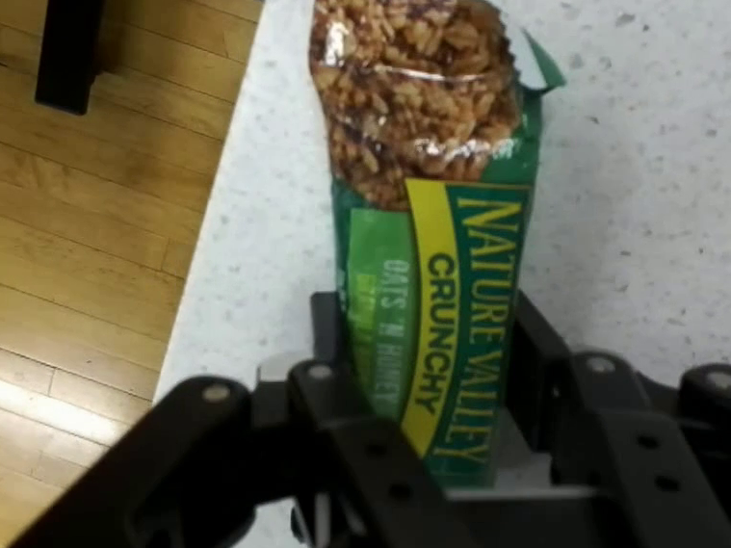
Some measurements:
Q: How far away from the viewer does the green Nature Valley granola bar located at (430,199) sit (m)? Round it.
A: Approximately 0.13 metres.
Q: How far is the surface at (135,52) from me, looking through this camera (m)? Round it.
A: Depth: 0.98 metres.
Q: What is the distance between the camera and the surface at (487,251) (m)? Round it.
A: Its depth is about 0.14 metres.
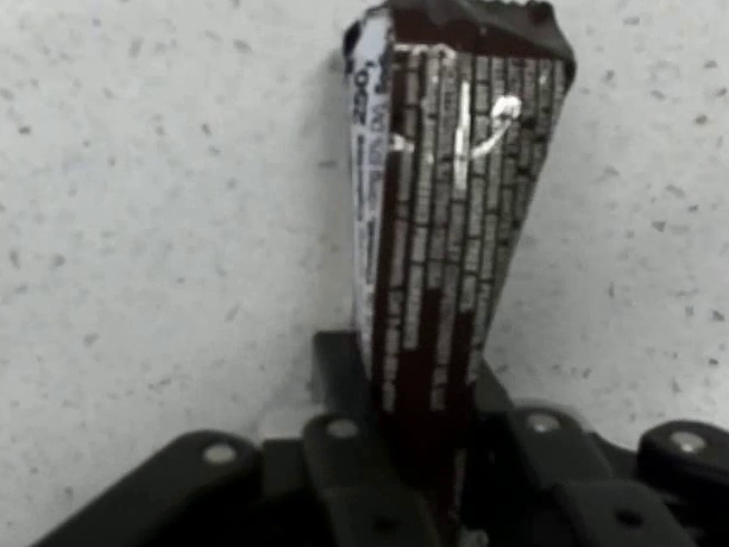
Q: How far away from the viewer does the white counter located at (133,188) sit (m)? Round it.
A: Approximately 0.16 metres.
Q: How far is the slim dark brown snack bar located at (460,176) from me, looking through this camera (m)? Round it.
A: Depth: 0.13 metres.
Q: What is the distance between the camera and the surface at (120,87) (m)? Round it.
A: Its depth is about 0.15 metres.
